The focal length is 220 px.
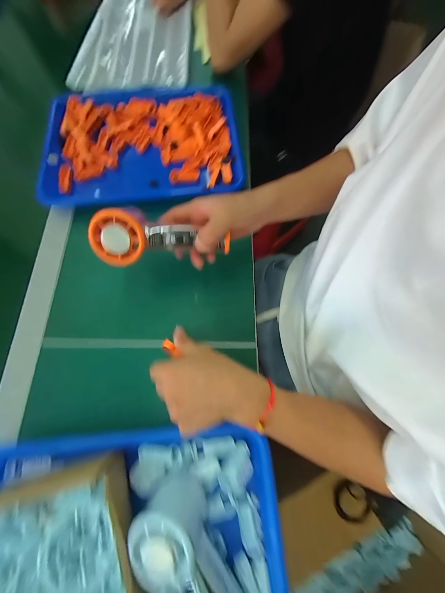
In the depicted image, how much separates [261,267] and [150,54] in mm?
669

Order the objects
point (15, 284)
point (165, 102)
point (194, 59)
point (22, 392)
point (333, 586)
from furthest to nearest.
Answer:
point (15, 284)
point (333, 586)
point (194, 59)
point (165, 102)
point (22, 392)

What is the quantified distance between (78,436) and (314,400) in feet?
0.89

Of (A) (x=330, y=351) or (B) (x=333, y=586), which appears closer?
(A) (x=330, y=351)

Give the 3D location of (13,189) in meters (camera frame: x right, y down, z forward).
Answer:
(-0.695, -0.356, 0.726)

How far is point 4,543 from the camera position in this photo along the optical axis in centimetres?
17.7

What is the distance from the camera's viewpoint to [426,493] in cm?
17.9

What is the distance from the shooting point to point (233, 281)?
0.35m

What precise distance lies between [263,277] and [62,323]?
0.34m

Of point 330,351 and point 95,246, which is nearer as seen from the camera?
point 95,246

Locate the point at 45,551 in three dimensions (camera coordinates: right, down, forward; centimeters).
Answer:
(-14.0, 20.2, 17.3)

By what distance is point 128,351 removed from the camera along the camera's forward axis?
296 mm

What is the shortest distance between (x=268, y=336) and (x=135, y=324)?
216mm

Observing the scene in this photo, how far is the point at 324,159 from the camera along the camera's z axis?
29.4 cm

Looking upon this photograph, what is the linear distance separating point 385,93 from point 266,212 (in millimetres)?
208

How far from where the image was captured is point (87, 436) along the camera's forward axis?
0.24 meters

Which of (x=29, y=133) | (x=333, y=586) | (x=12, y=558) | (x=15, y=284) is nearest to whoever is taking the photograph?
(x=12, y=558)

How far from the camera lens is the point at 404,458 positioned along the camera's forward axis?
0.19 m

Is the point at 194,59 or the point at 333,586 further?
the point at 333,586

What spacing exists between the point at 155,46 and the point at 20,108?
15.84 inches

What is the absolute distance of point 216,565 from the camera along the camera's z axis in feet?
0.69

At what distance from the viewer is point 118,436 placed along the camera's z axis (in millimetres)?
244

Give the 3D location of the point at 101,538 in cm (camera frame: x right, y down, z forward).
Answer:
(-10.2, 20.5, 18.5)
